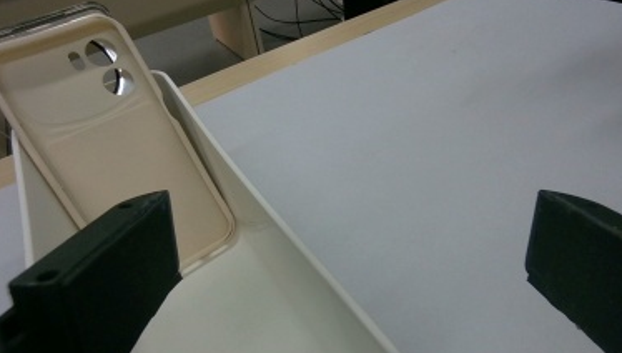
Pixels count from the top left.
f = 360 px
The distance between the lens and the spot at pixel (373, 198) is 27.7 cm.
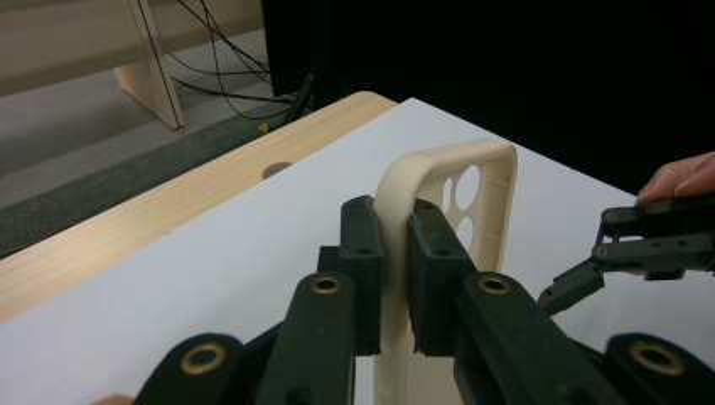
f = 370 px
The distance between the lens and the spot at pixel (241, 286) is 31.7 cm.
